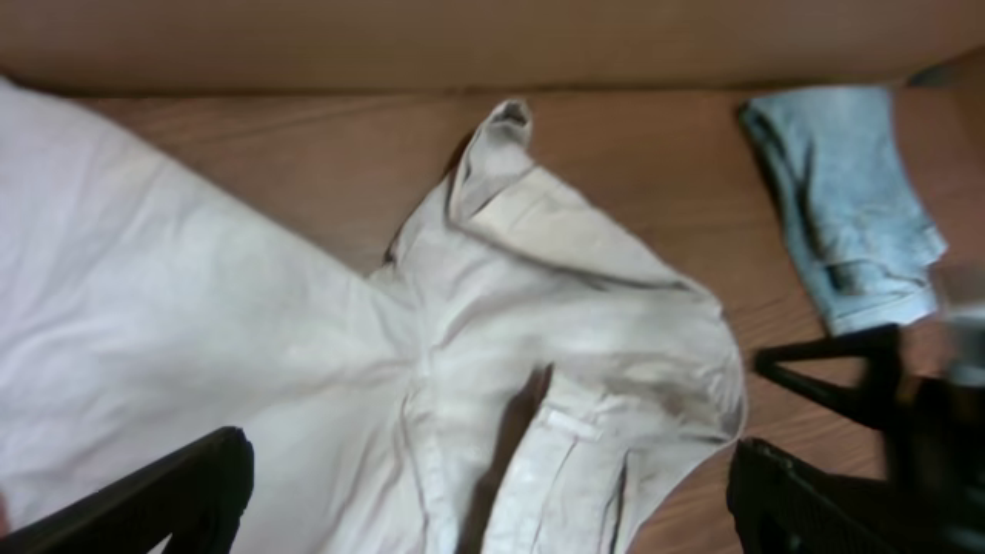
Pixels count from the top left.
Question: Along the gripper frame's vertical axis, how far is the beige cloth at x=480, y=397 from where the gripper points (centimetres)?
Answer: down by 18.4 cm

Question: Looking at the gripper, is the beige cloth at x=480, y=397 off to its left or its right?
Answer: left

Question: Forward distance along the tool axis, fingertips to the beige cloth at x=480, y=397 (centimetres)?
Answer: 23.9 cm

